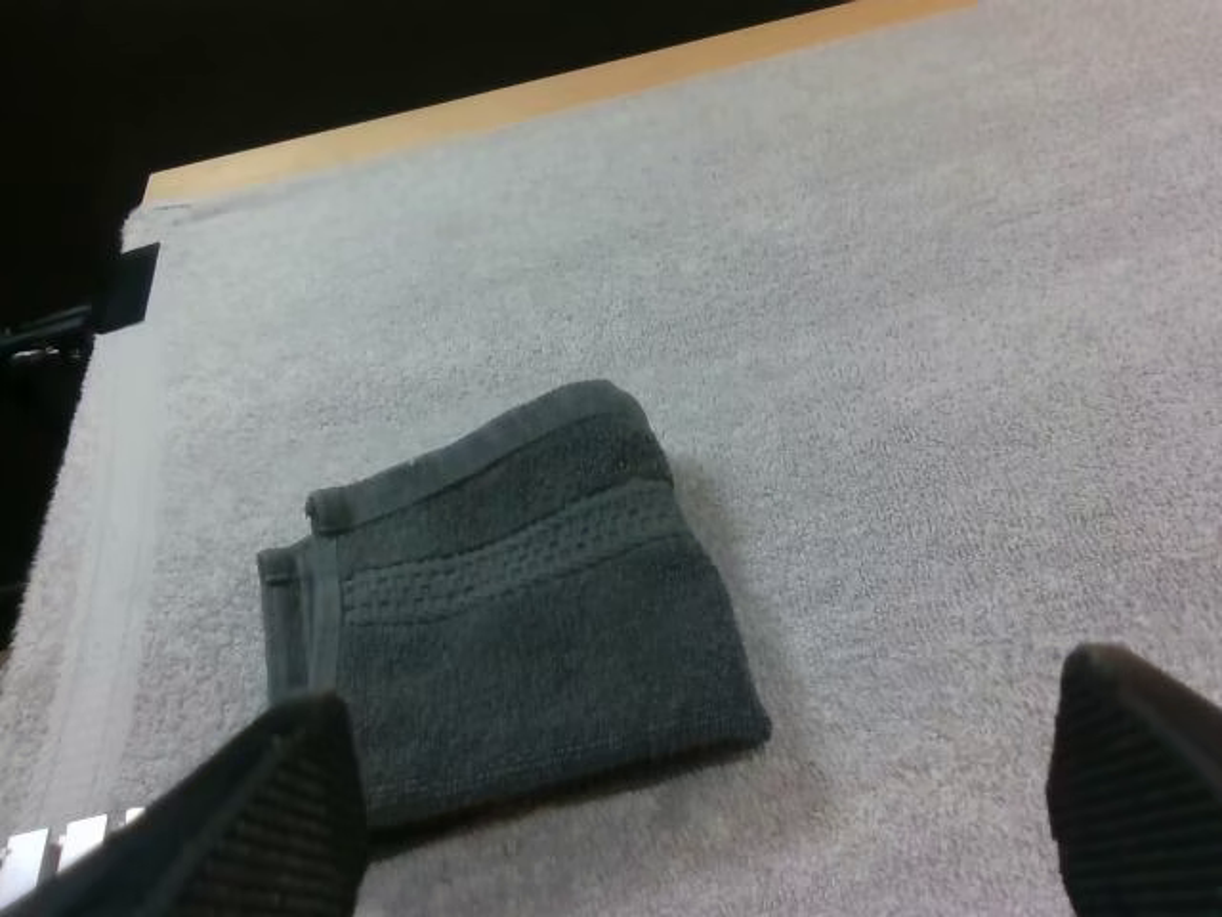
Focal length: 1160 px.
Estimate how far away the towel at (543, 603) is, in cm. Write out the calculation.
Actual size ≈ 14.1 cm
Edge pixels: (269, 694), (703, 551)
Size in the image = sqrt((703 - 269)^2 + (694 - 551)^2) = 457 px
Distance = focal length * actual size / size in the image = 1160 * 14.1 / 457 = 35.8 cm
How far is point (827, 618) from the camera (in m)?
0.369
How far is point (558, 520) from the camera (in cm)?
37.3
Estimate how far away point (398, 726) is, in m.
0.334
